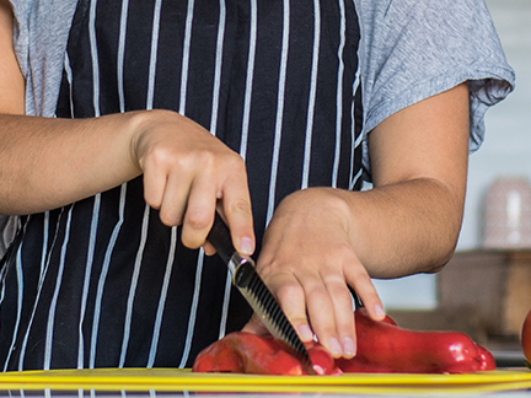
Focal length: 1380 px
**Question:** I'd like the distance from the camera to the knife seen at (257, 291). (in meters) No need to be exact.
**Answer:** It's about 0.97 meters away.

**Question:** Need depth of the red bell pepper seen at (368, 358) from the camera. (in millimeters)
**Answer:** 989 millimeters or so.

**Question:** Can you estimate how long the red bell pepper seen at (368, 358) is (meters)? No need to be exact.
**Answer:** Roughly 0.20 meters at its longest.

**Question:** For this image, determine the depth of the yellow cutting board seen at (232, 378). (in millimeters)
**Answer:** 880 millimeters, roughly.

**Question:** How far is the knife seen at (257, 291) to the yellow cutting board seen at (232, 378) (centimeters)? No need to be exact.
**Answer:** Straight line: 10 centimeters.

